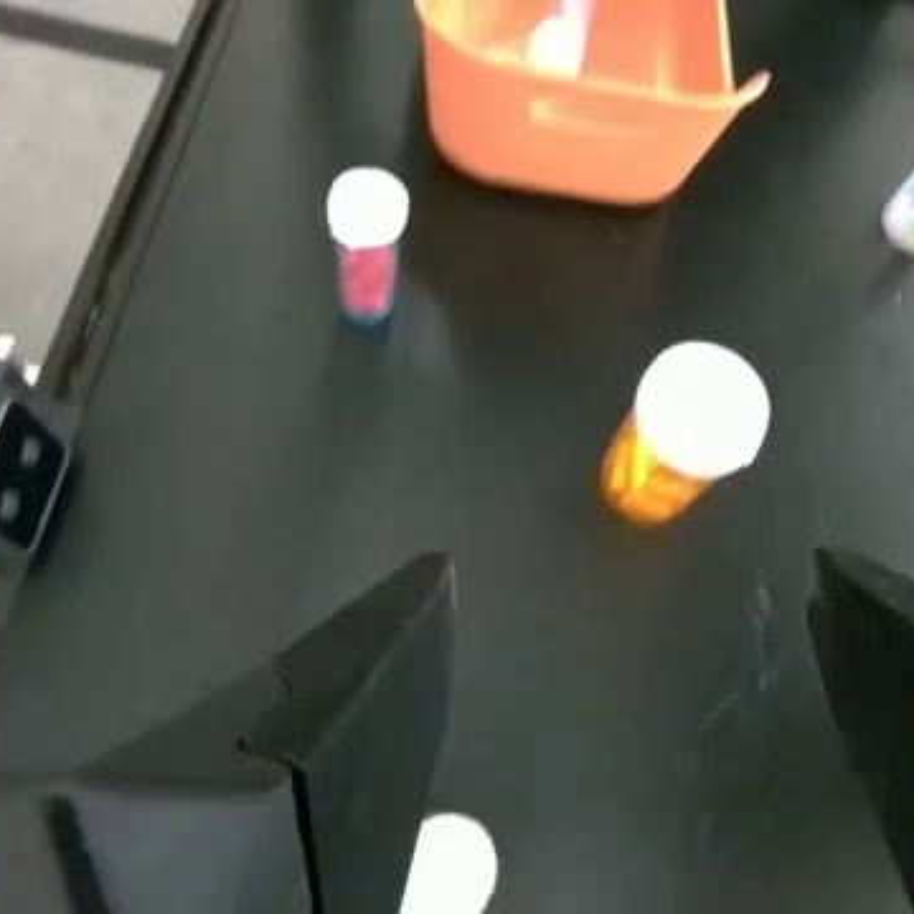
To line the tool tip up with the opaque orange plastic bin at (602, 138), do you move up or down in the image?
up
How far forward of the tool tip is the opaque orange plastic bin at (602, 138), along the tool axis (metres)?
about 0.265 m
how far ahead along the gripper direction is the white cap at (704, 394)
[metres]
about 0.170 m
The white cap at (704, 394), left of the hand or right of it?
right
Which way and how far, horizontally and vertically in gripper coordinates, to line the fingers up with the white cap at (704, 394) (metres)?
right by 0.035 m; down by 0.022 m
